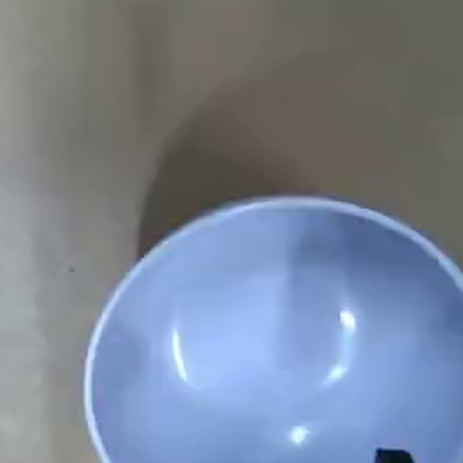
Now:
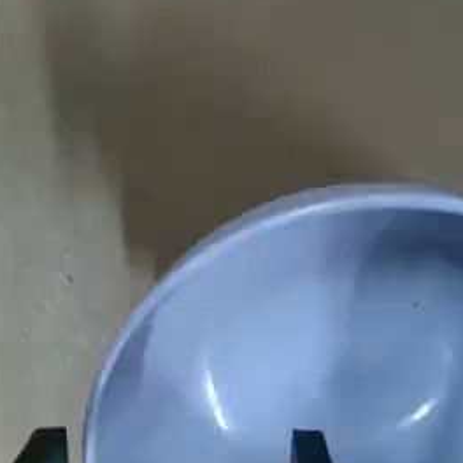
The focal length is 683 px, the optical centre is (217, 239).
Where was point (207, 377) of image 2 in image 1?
[176, 342]
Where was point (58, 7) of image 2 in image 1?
[75, 70]
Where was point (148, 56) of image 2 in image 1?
[136, 106]
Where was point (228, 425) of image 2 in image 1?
[192, 382]
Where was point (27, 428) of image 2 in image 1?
[32, 387]
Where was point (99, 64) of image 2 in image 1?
[101, 110]
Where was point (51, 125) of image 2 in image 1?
[65, 152]
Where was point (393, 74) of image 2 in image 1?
[310, 123]
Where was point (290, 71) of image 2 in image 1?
[237, 119]
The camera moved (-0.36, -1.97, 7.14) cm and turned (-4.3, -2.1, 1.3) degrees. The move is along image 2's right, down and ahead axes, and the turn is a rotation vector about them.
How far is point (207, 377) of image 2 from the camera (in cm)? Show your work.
Match in image 1: (176, 342)
Lens distortion: small
Corrected for the turn = (176, 342) rotated by (4.3, 2.1, -1.3) degrees = (203, 291)
Disparity in y = 291 - 377 = -86 px
Pixels from centre = 291 - 239 = 52 px
Depth = (focal length * move down - pixels from centre * move ahead) / disparity = (683 * (-1.97) - 52 * 7.14) / (-86) = (-1345.51 - 371.28) / (-86) = -1716.79 / (-86) = 20.0 cm
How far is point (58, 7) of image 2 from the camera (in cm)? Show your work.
Match in image 1: (75, 70)
Lens distortion: small
Corrected for the turn = (75, 70) rotated by (4.3, 2.1, -1.3) degrees = (94, 19)
Disparity in x = 94 - 58 = 36 px
Pixels from centre = 94 - 217 = -123 px
Depth = (focal length * move right - pixels from centre * move ahead) / disparity = (683 * (-0.36) - (-123) * 7.14) / 36 = (-245.88 - (-878.22)) / 36 = 632.34 / 36 = 17.6 cm
